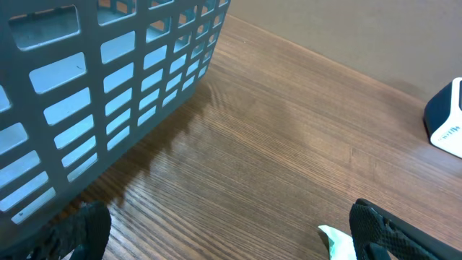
to point at the basket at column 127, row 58 how must the gripper move in left right and up down
I need it in cm. Number only. Use signs: + is right and up. -> [-6.5, 4.8]
What's the forward offset of the basket from the fingertips along the tool axis, in cm? Number only. -> 8.2
